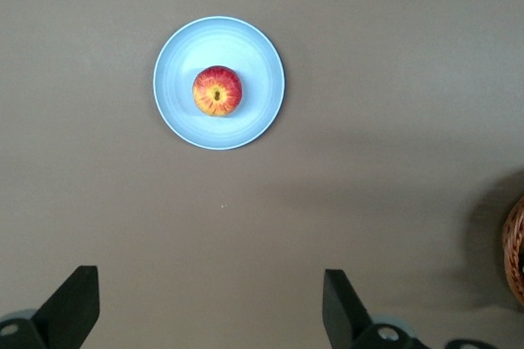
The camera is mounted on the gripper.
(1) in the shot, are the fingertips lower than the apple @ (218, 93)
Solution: yes
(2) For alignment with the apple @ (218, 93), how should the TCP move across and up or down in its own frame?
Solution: 0.6 inches to the left; 4.1 inches up
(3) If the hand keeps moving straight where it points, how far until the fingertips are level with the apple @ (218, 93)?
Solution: 15.1 inches
